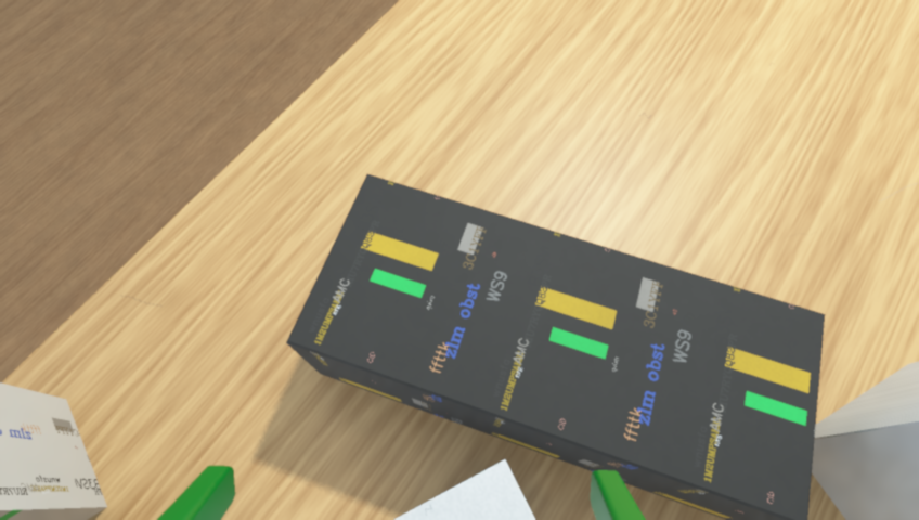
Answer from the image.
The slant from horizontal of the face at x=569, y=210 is 0 degrees.
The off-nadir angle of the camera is 23 degrees.
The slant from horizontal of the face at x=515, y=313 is 0 degrees.
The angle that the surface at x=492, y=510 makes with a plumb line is 90 degrees.
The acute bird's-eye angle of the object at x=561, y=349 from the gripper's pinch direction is 18 degrees.
